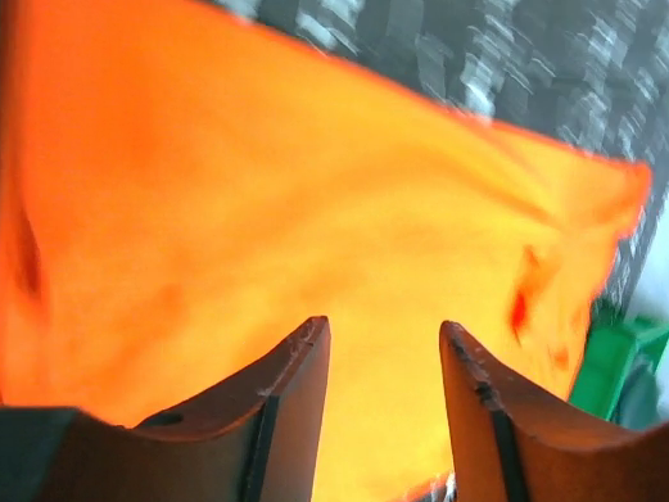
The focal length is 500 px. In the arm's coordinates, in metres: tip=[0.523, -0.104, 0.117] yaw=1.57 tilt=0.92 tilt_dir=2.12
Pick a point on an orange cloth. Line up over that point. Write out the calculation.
Orange cloth: pixel (211, 184)
Going straight down, the gripper lands at: (208, 242)
Gap right in the image ≈ 0.004 m
Gap up in the image ≈ 0.025 m
Image right, in the arm's axes = (cos(yaw), sin(yaw)) = (cos(1.57), sin(1.57)) = (0.001, 1.000)
Image up, in the arm's axes = (-sin(yaw), cos(yaw)) = (-1.000, 0.001)
Move = gap right × image right + gap up × image up = 0.004 × (0.001, 1.000) + 0.025 × (-1.000, 0.001) = (-0.025, 0.004) m
New position = tip + move = (0.523, -0.104) + (-0.025, 0.004) = (0.498, -0.100) m
Length of the move = √((-0.025)² + 0.004²) = 0.025 m
Lined up already (within 0.02 m)? 0.025 ≥ 0.02, so no
